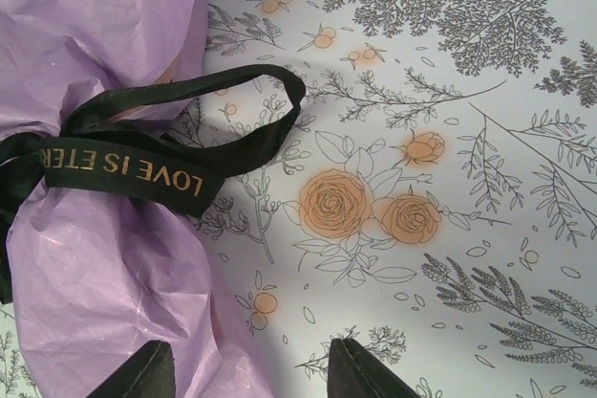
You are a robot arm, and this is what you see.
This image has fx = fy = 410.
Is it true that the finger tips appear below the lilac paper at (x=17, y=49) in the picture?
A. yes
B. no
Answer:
A
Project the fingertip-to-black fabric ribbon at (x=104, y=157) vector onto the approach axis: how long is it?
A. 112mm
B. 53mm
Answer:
A
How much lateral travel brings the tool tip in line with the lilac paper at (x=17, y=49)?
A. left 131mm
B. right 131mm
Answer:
A
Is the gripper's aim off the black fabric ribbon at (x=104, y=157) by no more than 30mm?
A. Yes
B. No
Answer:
B
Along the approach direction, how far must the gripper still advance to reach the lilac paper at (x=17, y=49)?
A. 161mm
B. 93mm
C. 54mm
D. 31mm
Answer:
A
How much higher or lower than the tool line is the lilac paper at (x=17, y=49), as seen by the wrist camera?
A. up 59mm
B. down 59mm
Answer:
A
